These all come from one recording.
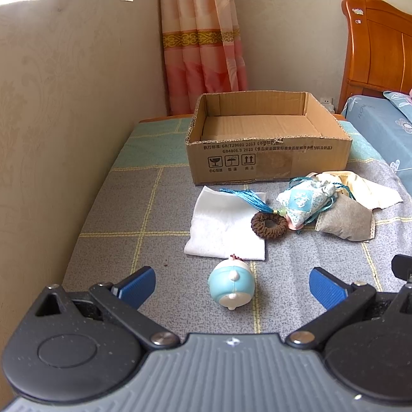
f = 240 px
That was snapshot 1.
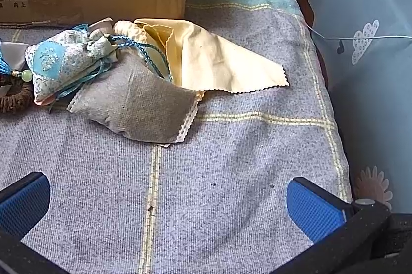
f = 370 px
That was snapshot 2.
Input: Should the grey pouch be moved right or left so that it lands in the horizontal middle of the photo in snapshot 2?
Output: right
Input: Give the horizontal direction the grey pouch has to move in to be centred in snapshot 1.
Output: left
